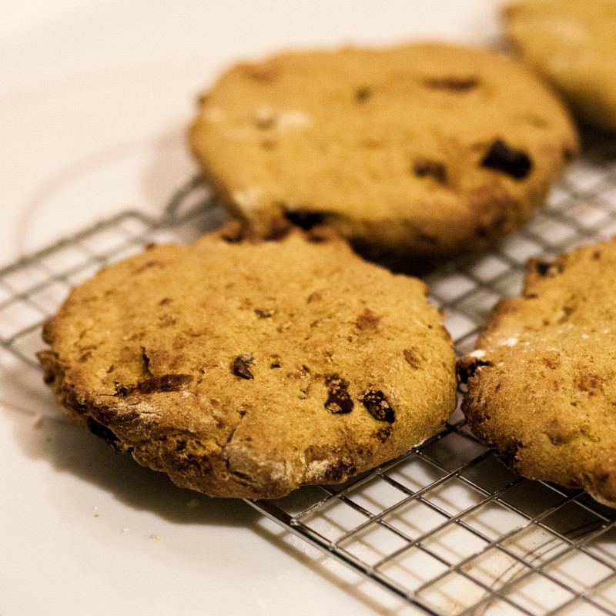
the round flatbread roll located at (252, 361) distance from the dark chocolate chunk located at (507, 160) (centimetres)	9.1
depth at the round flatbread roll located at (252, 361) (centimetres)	24.3
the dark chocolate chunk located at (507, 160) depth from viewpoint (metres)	0.294
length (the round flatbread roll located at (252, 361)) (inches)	3.3
